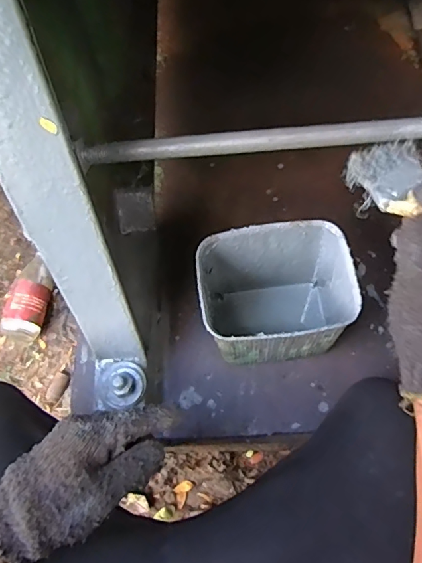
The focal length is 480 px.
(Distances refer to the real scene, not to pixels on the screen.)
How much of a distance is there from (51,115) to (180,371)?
384 mm

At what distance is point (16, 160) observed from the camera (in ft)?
1.14

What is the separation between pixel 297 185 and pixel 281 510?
0.45 meters

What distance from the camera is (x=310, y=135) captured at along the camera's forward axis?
1.393ft

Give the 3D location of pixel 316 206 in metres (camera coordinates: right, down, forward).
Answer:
(0.153, -0.108, 0.686)

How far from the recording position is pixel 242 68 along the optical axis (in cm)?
98.5

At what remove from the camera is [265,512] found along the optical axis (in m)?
0.41

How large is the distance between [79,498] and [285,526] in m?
0.18

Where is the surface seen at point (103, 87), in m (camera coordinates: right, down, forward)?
(-0.133, -0.239, 0.589)

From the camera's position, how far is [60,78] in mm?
475

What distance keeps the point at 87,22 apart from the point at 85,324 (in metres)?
0.34

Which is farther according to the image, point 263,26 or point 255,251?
point 263,26

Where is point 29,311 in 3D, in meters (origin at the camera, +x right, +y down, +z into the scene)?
(-0.313, 0.052, 0.823)

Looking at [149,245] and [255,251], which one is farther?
[149,245]

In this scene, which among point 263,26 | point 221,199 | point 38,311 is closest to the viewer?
point 221,199

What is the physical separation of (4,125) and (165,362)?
1.258 ft

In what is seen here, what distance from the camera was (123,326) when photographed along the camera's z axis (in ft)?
1.68

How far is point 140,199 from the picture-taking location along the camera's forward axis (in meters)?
0.65

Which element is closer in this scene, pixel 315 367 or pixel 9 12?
pixel 9 12

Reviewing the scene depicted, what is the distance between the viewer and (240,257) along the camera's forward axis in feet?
1.80

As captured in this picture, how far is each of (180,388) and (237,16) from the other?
28.31 inches

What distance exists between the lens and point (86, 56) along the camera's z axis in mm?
545

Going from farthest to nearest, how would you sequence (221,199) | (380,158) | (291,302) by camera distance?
(221,199) > (291,302) > (380,158)
